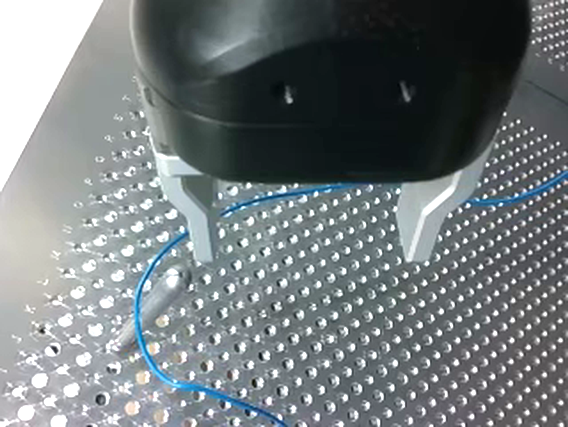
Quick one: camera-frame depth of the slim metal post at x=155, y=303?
25.2cm

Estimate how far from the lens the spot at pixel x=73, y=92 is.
41.3cm

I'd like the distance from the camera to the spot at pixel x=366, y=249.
47.2cm

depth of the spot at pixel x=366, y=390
42.2cm

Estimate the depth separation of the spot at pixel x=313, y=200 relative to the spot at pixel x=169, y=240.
6.9cm

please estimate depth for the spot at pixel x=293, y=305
42.4cm

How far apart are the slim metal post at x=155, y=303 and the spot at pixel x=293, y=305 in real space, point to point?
18.7cm

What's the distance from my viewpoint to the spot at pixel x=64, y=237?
37.0cm

